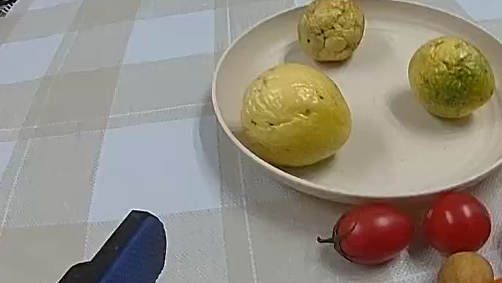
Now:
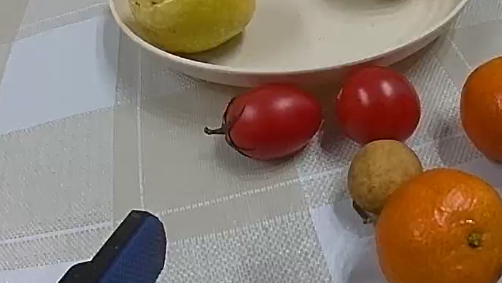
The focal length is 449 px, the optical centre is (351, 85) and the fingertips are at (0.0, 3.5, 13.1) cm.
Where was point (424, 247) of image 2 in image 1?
out of view
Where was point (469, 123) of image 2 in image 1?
out of view
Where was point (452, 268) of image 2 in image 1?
out of view
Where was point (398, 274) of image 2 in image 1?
out of view
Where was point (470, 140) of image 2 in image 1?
out of view
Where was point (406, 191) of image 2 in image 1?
out of view
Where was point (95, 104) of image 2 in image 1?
[201, 205]
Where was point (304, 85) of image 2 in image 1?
[399, 206]
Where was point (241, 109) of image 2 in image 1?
[352, 225]
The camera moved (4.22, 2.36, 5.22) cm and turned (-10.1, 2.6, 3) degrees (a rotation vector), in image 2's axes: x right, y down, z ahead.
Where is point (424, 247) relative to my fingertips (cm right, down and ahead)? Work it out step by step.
In image 1: out of view, so can't triangulate
Depth: about 14.2 cm
Right of the camera: about 2.5 cm
Down from the camera: about 5.4 cm
Offset = (right, down, depth) - fingertips = (2.5, 5.4, 14.2) - (0.0, 3.5, 13.1) = (2.5, 1.9, 1.1) cm
Would the fingertips close on that exact spot? no
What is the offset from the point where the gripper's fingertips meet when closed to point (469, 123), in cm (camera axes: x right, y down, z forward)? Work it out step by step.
In image 1: out of view, so can't triangulate
Depth: about 20.5 cm
Right of the camera = (x - centre x) * depth / focal length = (469 - 351) * 20.5 / 449 = 5.4 cm
Down from the camera = (y - centre y) * depth / focal length = (123 - 85) * 20.5 / 449 = 1.7 cm
Offset = (right, down, depth) - fingertips = (5.4, 1.7, 20.5) - (0.0, 3.5, 13.1) = (5.4, -1.8, 7.4) cm
Would the fingertips close on that exact spot? no
